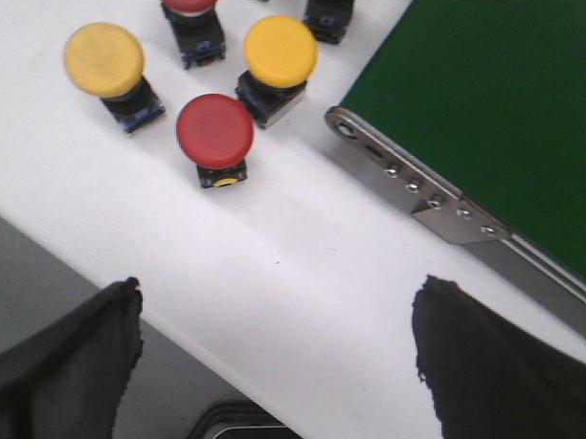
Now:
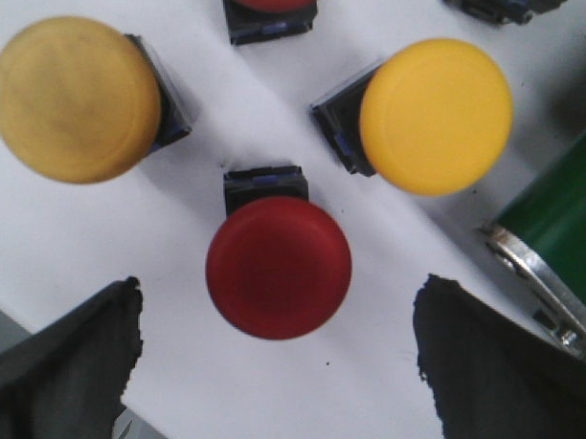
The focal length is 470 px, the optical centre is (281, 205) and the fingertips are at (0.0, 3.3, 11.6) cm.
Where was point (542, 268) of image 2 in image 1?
[358, 119]
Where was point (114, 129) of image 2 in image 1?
[123, 65]
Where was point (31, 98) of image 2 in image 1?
[83, 55]
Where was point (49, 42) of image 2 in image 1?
[90, 32]
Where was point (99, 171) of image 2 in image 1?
[117, 86]
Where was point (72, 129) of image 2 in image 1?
[103, 67]
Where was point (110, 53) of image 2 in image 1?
[119, 33]
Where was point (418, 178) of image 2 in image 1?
[276, 75]
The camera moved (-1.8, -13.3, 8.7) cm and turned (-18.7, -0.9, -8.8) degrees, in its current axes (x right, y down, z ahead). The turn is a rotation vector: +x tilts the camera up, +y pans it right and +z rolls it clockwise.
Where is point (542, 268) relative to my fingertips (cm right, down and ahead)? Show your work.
Match in image 1: (358, 119)
Lens distortion: small
With the camera's turn undone = (358, 119) rotated by (18.7, 0.9, 8.8) degrees = (402, -40)
Shift in y = -40 - 268 = -308 px
Pixels from centre = -40 - 205 = -245 px
Depth = (focal length × move down - pixels from centre × move ahead) / shift = (470 × (-13.3) - (-245) × 8.7) / (-308) = (-6251 - (-2131.5)) / (-308) = -4119.5 / (-308) = 13.4 cm
Right of the camera = (x - centre x) × depth / focal length = (542 - 281) × 13.4 / 470 = 7.4 cm
Down from the camera = (y - centre y) × depth / focal length = (268 - 205) × 13.4 / 470 = 1.8 cm
Offset = (right, down, depth) - fingertips = (7.4, 1.8, 13.4) - (0.0, 3.3, 11.6) = (7.4, -1.5, 1.8) cm
Between the fingers? no
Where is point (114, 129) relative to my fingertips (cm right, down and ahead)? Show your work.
Match in image 1: (123, 65)
Lens distortion: small
With the camera's turn undone = (123, 65) rotated by (18.7, 0.9, 8.8) degrees = (144, -154)
Shift in y = -154 - 129 = -283 px
Pixels from centre = -154 - 205 = -359 px
Depth = (focal length × move down - pixels from centre × move ahead) / shift = (470 × (-13.3) - (-359) × 8.7) / (-283) = (-6251 - (-3123.3)) / (-283) = -3127.7 / (-283) = 11.1 cm
Right of the camera = (x - centre x) × depth / focal length = (114 - 281) × 11.1 / 470 = -3.9 cm
Down from the camera = (y - centre y) × depth / focal length = (129 - 205) × 11.1 / 470 = -1.8 cm
Offset = (right, down, depth) - fingertips = (-3.9, -1.8, 11.1) - (0.0, 3.3, 11.6) = (-3.9, -5.1, -0.5) cm
Between the fingers? no
